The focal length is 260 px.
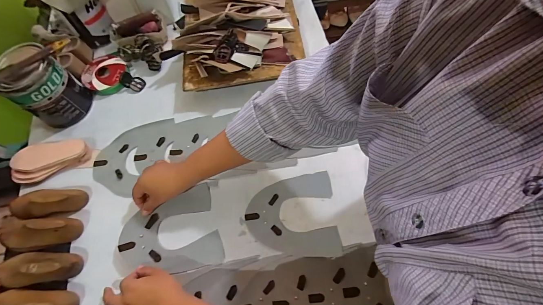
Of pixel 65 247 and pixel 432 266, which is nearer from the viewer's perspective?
pixel 432 266

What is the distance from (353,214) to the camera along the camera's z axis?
47.3cm

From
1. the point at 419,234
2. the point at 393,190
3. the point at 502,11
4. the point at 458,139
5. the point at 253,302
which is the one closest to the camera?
the point at 502,11

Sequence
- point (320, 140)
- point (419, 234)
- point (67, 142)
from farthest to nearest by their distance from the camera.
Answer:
point (67, 142), point (320, 140), point (419, 234)

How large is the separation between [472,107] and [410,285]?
0.143m

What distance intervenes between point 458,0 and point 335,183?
0.352m

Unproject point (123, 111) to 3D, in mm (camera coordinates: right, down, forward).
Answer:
(-323, -88, 563)

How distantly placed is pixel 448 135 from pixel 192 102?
1.623 ft

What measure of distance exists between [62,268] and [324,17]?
1.140 metres

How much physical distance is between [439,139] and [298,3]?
2.116 ft

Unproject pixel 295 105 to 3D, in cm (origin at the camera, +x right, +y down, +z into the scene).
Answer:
(3.2, -6.2, 35.1)

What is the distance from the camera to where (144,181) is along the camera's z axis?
16.70 inches

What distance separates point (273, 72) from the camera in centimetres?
53.0

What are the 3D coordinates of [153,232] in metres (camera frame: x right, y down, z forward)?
(-0.208, 0.141, 0.455)

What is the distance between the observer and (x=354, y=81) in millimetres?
276

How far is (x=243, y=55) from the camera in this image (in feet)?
1.697

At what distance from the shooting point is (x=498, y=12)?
0.172m

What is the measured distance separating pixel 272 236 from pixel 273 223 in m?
0.021

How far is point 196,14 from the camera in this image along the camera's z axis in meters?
0.627

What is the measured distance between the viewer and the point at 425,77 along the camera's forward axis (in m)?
0.222

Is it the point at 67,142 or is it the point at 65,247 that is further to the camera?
the point at 67,142

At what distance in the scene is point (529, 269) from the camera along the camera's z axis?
0.140 meters

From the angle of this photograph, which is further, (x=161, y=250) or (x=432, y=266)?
(x=161, y=250)
